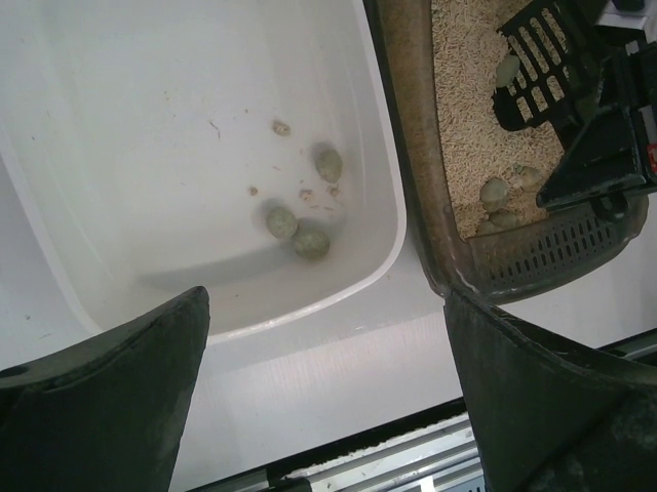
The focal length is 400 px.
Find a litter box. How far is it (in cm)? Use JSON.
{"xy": [145, 158], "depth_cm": 36.0}
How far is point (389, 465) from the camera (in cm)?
45.8
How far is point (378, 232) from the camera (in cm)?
37.3
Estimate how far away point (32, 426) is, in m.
0.06
